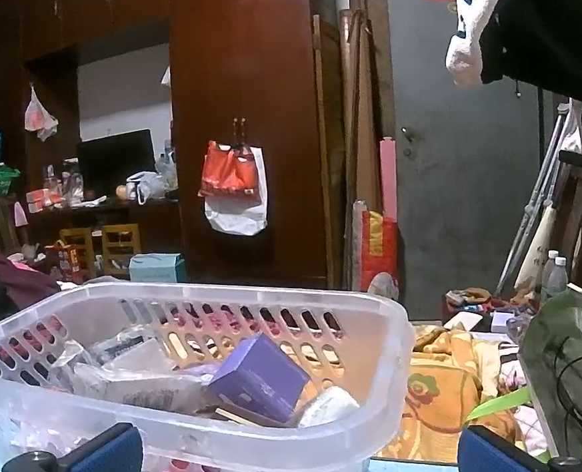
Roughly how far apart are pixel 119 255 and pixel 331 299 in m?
2.64

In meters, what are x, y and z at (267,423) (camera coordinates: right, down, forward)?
(-0.015, 0.115, 0.291)

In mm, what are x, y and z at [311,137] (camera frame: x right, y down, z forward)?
(94, -476, 2363)

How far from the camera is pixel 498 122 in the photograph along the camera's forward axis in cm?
239.2

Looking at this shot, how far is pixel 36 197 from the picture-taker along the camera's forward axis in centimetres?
293.0

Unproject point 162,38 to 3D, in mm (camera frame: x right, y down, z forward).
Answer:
(-775, -1225, 2800)

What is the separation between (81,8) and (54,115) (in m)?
0.82

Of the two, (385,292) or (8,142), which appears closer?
(385,292)

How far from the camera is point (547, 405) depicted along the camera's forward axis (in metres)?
0.73

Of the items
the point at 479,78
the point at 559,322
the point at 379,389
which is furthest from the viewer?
the point at 479,78

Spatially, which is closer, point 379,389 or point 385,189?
point 379,389

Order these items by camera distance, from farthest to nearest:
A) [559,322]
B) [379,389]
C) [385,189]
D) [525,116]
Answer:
[385,189] → [525,116] → [559,322] → [379,389]

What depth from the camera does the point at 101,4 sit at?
255.0cm

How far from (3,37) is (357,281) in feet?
9.35

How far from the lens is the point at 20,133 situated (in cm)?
290.2

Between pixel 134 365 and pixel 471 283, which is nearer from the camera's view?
pixel 134 365

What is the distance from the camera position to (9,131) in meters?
2.93

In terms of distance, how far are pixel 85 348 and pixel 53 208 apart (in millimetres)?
2841

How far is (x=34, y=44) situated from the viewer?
274.7cm

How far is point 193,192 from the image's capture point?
2.59 meters

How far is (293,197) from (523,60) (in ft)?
5.10

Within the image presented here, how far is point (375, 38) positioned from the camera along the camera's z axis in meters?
2.61

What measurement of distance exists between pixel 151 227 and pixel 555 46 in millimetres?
2276
